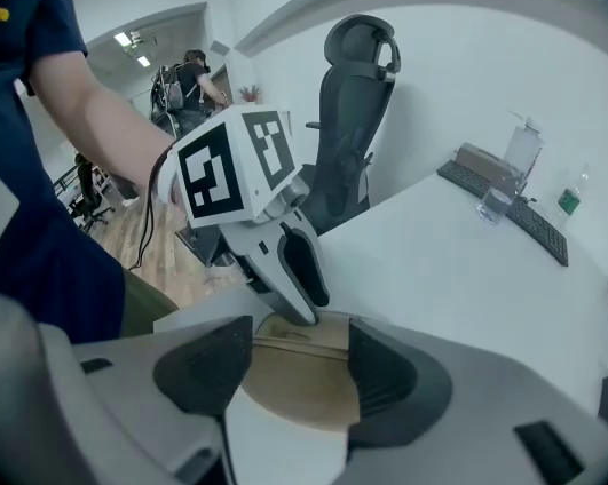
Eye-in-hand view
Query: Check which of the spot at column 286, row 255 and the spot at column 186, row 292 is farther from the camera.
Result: The spot at column 186, row 292
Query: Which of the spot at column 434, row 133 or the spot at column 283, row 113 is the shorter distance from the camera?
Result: The spot at column 434, row 133
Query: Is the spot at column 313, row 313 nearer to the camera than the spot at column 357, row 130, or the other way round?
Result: The spot at column 313, row 313
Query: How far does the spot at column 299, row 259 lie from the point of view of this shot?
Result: Approximately 19.3cm
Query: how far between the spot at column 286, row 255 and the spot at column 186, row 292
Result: Approximately 121.4cm
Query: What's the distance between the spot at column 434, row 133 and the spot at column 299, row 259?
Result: Approximately 77.3cm
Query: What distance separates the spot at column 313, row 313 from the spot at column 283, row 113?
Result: Approximately 163.1cm
